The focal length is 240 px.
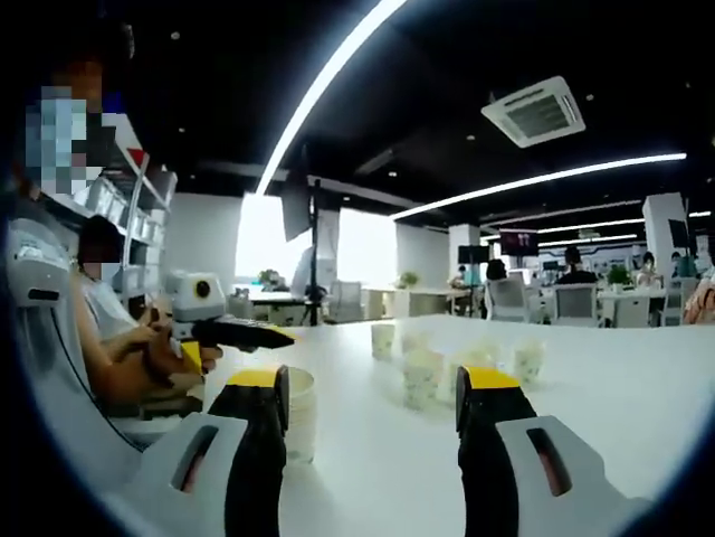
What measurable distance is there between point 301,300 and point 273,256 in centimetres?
428.1

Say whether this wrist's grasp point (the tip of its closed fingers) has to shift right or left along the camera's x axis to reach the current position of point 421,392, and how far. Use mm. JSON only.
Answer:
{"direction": "right", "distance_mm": 71}

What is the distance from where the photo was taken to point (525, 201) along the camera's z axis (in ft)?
14.67

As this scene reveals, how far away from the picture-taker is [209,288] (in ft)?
0.86

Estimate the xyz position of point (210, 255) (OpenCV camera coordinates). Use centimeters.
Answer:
(-331.2, -11.8, 418.0)

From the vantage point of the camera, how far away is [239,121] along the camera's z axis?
236.3 cm

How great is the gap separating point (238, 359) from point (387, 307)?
504.9cm

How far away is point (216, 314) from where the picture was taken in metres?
0.27

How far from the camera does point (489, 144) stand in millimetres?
2638

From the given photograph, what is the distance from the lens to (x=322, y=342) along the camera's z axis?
2.336 feet

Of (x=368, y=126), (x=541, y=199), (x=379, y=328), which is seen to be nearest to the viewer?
(x=379, y=328)

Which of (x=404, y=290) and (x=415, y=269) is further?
(x=415, y=269)

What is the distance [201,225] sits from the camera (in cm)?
411.1

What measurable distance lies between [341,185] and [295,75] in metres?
2.85

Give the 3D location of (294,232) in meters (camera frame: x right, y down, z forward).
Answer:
(-0.374, -0.147, 1.153)

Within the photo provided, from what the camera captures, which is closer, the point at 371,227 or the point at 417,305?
the point at 417,305

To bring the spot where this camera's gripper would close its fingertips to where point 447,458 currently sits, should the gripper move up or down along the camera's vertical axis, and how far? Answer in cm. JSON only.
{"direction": "down", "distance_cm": 17.4}

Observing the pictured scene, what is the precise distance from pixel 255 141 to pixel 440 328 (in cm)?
345.0

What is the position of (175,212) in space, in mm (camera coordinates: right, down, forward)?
(-4138, -1058, 3765)

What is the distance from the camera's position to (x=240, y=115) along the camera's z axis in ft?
7.38

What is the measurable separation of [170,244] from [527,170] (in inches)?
270.52

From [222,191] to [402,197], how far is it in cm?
408.5

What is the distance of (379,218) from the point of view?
642.9cm

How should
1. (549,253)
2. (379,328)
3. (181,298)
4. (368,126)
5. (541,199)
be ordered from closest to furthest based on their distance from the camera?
(181,298)
(379,328)
(368,126)
(541,199)
(549,253)

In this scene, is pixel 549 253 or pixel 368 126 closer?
pixel 368 126

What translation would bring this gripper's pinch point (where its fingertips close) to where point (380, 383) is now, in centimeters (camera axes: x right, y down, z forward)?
(1.3, 18.8, 30.1)

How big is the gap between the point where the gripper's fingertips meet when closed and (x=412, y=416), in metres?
0.26
